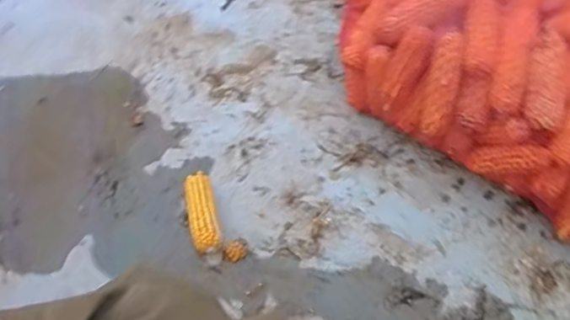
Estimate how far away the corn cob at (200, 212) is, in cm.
95.2
